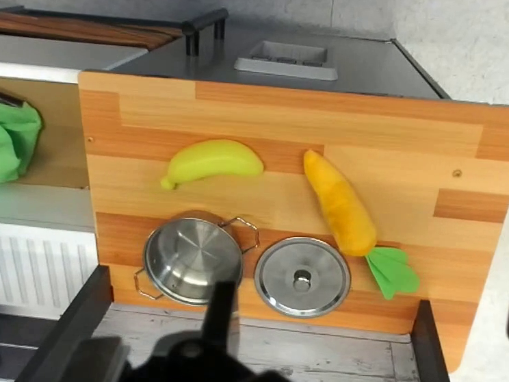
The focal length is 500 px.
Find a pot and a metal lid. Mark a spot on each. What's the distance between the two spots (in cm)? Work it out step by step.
Pot: pixel (192, 252), depth ~ 51.4 cm
Metal lid: pixel (302, 270), depth ~ 51.0 cm
Offset in the image plane ~ 11.4 cm
Depth offset = 51.4 - 51.0 = 0.4 cm
Distance = sqrt(offset in the image plane**2 + depth offset**2) = sqrt(11.4**2 + 0.4**2) = 11.4 cm
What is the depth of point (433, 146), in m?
0.44
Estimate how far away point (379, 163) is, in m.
0.46
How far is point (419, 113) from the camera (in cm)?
43.2
